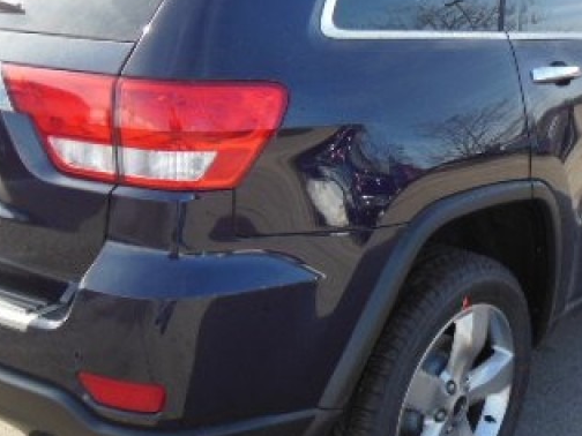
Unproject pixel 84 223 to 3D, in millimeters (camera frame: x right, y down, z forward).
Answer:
(-446, 10, 1839)

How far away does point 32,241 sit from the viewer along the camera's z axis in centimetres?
193

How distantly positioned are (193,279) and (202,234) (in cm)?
10

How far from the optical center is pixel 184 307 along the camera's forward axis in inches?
69.7

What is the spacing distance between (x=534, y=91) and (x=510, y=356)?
0.85m

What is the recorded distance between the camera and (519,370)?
270 cm

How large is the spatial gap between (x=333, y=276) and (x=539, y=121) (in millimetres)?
941

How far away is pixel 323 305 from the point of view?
196 centimetres

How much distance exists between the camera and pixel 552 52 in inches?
102

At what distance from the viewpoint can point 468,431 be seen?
259 centimetres

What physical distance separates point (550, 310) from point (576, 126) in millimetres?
624

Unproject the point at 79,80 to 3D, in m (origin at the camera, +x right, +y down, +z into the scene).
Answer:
(-0.45, -0.30, 1.80)

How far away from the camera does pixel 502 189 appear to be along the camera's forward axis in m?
2.37

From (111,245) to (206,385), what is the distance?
0.37 metres

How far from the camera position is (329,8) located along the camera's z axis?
6.44 ft

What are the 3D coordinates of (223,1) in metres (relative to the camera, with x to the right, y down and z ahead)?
(-0.15, -0.47, 1.81)

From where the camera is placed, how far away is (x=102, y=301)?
1804mm

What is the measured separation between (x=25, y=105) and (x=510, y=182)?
52.7 inches
